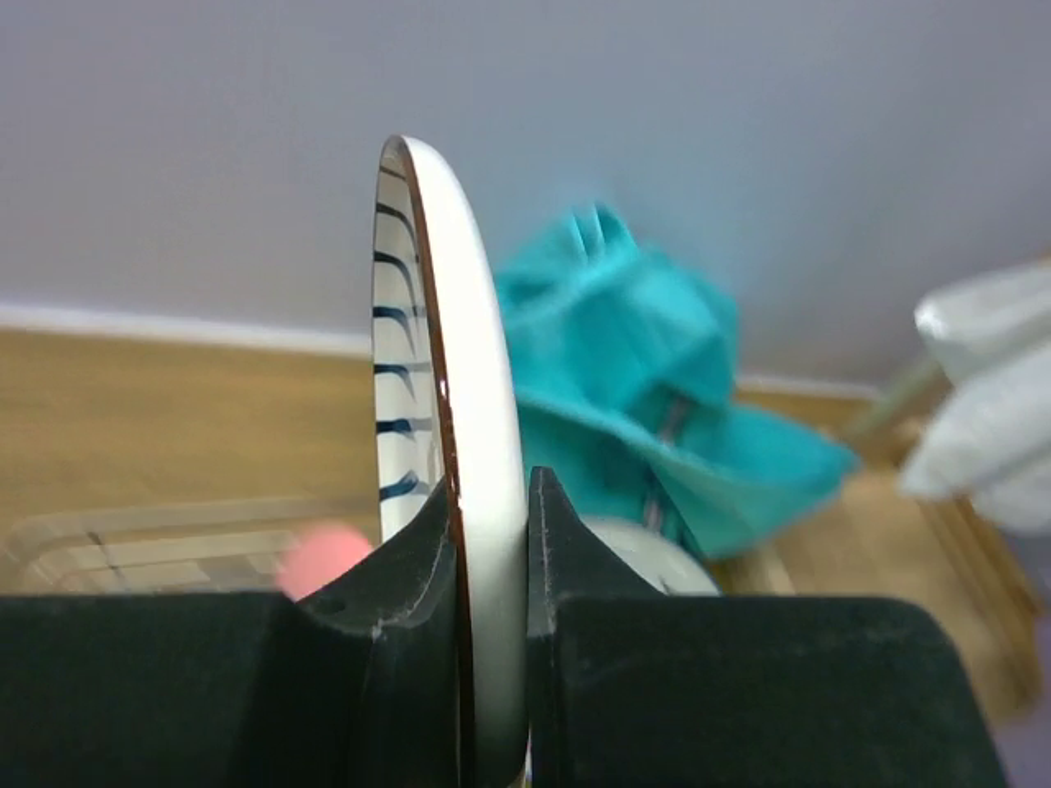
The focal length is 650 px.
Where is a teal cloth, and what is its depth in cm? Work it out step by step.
Pixel: (621, 335)
Opposite edges: (522, 249), (753, 542)
Apparent span = √((753 − 522)² + (542 − 249)²) = 373 px
True span ≈ 27.6 cm
Distance from the camera = focal length × true span ÷ apparent span = 650 × 27.6 ÷ 373 = 48.1 cm
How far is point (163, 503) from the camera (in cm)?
48.0
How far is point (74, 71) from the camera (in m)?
0.379
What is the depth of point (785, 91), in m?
0.420
